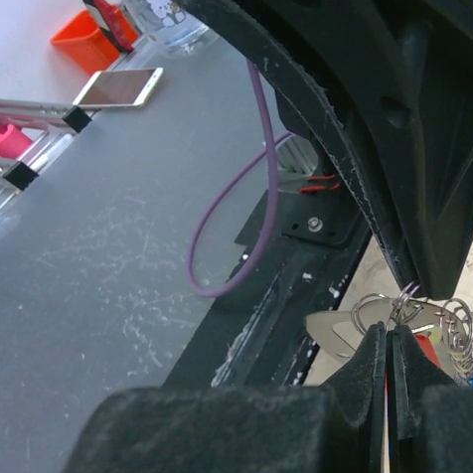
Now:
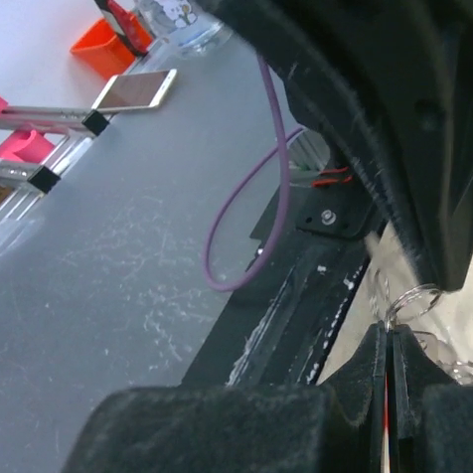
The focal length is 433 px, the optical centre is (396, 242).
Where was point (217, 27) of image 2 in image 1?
[205, 26]
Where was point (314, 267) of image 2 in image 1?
[300, 275]
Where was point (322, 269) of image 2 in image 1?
[308, 277]
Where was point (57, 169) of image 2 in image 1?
[34, 165]
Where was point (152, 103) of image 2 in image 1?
[136, 102]
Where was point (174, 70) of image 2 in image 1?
[160, 68]
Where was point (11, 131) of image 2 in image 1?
out of view
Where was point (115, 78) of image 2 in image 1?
[99, 73]
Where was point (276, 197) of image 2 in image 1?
[264, 201]
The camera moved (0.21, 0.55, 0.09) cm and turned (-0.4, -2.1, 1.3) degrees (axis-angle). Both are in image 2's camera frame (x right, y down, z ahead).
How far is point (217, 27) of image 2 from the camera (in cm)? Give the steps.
Match in image 1: (205, 26)
Lens distortion: small
Without the rotation = (205, 26) rotated by (0.4, 2.1, -1.3) degrees = (218, 30)
Disparity in y = 30 − 27 = 3 px, too small to triangulate
Estimated depth ≈ 64.5 cm
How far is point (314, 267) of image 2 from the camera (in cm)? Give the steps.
Match in image 1: (300, 275)
Lens distortion: small
Without the rotation = (300, 275) rotated by (0.4, 2.1, -1.3) degrees = (317, 274)
Disparity in y = 274 − 267 = 7 px, too small to triangulate
Estimated depth ≈ 37.3 cm
